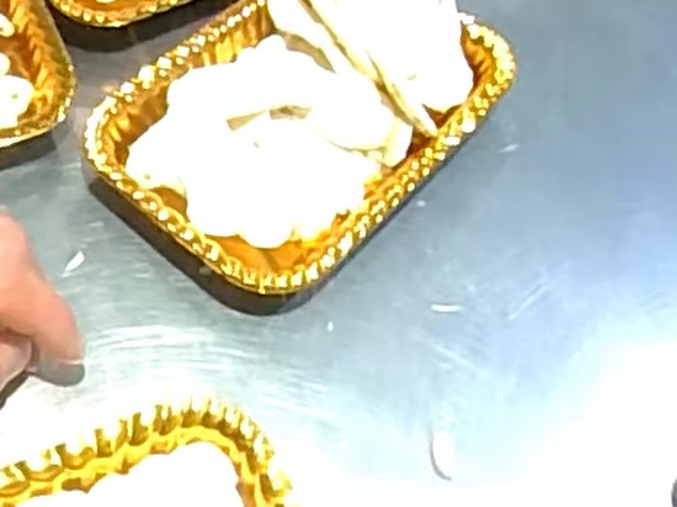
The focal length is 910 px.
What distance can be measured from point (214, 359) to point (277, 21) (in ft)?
0.556

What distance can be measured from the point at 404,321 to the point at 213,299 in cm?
7.6

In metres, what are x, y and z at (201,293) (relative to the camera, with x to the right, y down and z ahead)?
(-0.055, 0.016, 0.363)

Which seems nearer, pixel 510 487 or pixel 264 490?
pixel 264 490

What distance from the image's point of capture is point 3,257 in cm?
29.4

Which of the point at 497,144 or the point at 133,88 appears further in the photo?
the point at 497,144

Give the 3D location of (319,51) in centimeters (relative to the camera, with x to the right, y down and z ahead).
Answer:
(-0.9, -9.3, 41.9)

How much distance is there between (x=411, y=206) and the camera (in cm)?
41.1

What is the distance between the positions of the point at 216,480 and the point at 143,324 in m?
0.069

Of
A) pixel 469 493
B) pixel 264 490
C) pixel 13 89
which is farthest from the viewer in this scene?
pixel 13 89

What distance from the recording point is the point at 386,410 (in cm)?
35.8

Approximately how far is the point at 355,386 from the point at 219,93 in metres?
0.140

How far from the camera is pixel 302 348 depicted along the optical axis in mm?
363

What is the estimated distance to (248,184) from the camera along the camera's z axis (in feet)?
1.306

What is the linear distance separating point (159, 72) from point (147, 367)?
0.434ft

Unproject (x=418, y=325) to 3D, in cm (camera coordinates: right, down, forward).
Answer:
(3.0, 2.8, 37.8)

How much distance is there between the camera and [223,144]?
0.397 m

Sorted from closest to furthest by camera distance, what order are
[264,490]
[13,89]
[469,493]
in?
1. [264,490]
2. [469,493]
3. [13,89]

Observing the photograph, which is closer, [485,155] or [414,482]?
[414,482]

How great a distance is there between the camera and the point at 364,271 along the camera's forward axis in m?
0.386

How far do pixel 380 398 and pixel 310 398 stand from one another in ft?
0.087

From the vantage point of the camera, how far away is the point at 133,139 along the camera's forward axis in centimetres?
38.8

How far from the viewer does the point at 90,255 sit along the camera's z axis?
1.182ft
